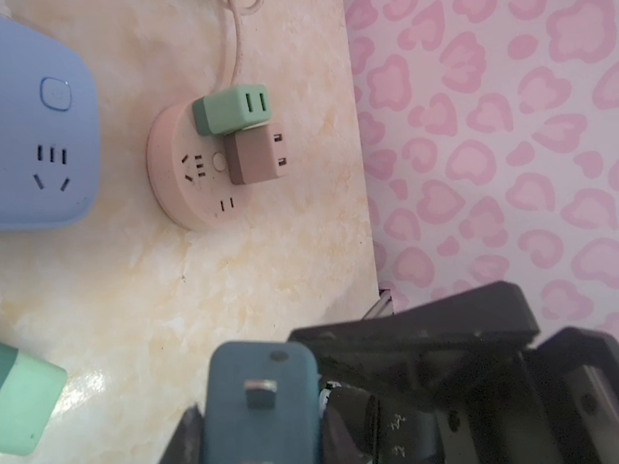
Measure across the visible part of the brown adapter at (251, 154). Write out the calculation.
Actual size ≈ 4.9 cm
Opposite edges: (227, 160), (284, 148)
Size in pixels = √((284 − 227)² + (160 − 148)²) = 58 px
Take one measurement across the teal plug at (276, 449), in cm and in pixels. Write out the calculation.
Actual size ≈ 2.5 cm
Opposite edges: (201, 449), (319, 449)
Size in pixels = 319 − 201 = 118 px
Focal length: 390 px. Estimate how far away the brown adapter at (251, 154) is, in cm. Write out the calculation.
Depth = focal length × actual size / size in pixels = 390 × 4.9 / 58 = 32.9 cm
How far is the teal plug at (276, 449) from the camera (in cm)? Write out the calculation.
Depth = focal length × actual size / size in pixels = 390 × 2.5 / 118 = 8.3 cm
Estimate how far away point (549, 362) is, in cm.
13.2
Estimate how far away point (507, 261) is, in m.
0.622
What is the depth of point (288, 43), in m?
0.483
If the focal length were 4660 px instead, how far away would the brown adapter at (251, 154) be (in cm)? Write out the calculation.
Depth = focal length × actual size / size in pixels = 4660 × 4.9 / 58 = 393.7 cm
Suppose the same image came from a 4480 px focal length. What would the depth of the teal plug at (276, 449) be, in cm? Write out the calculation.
Depth = focal length × actual size / size in pixels = 4480 × 2.5 / 118 = 94.9 cm
